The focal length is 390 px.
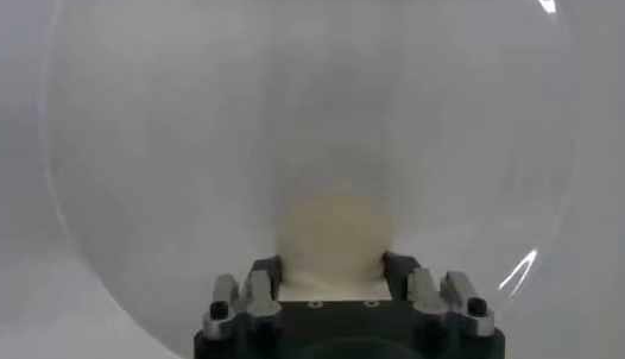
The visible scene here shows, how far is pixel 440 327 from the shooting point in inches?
5.86

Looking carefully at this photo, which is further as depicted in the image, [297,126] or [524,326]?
[524,326]

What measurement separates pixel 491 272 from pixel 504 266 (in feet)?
0.04

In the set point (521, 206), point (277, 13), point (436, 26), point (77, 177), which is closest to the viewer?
point (77, 177)

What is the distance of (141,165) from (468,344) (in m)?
0.17

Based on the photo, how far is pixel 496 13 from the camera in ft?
0.80

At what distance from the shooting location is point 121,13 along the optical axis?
0.19 m

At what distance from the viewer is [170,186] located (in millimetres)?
213

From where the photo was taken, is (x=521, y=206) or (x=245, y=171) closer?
(x=245, y=171)

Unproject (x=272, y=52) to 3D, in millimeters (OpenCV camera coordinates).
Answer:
(-23, -72, 222)

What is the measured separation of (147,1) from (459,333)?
21.0cm

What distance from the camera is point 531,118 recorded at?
25.5cm

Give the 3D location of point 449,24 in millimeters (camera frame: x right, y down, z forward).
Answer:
(86, -97, 242)

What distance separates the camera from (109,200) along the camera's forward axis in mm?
201

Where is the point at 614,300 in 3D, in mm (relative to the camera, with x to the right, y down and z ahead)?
(240, 96, 306)

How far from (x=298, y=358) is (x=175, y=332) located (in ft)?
0.39

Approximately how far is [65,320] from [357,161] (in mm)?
186

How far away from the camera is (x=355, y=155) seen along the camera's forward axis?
240 millimetres

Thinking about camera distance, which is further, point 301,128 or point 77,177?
point 301,128

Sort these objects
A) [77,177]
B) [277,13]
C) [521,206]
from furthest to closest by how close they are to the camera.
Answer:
[521,206] > [277,13] > [77,177]

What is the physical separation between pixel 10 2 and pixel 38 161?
80 mm

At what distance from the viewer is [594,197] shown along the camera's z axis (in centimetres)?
28.7

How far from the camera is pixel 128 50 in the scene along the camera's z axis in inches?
7.82
